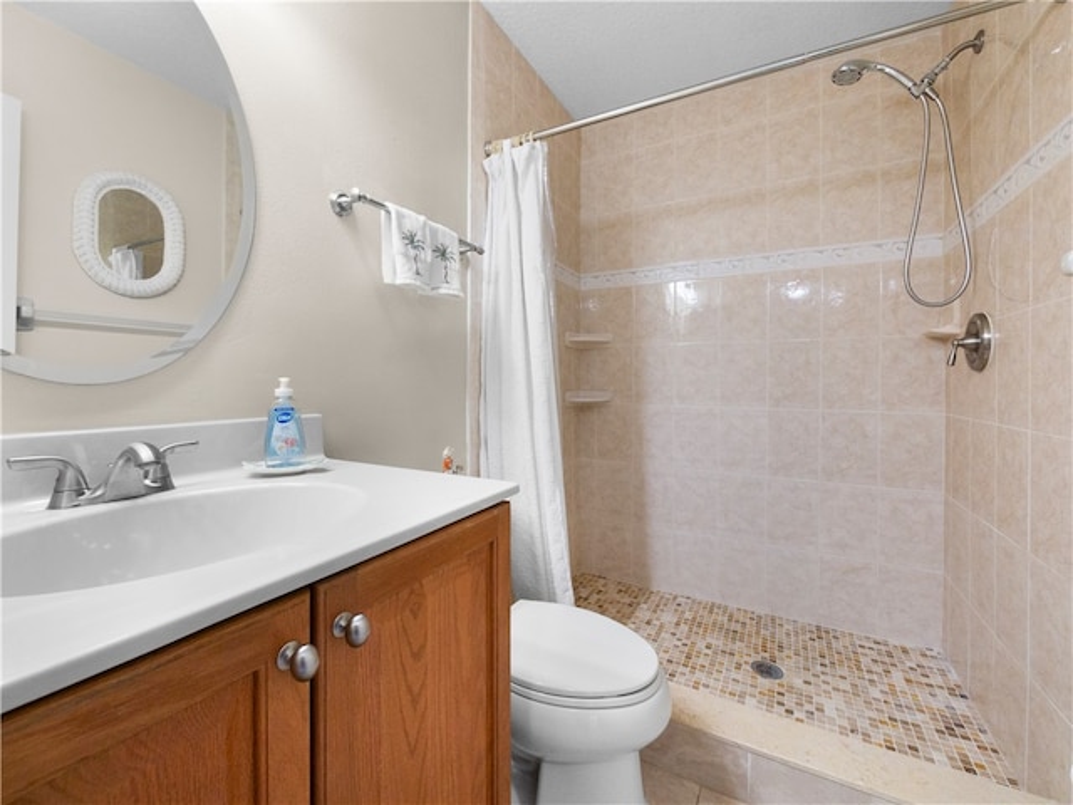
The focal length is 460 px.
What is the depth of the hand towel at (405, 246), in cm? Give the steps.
Edge pixels: (404, 207), (404, 286)
True size ≈ 19.6 cm
Size in pixels = 286 - 207 = 79 px
Distance from the camera = focal length × true size / size in pixels = 460 × 19.6 / 79 = 114.1 cm
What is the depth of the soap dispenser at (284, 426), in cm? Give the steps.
Edge pixels: (285, 377), (284, 466)
True size ≈ 17.0 cm
Size in pixels = √((285 - 284)² + (466 - 377)²) = 89 px
Distance from the camera = focal length × true size / size in pixels = 460 × 17.0 / 89 = 87.9 cm
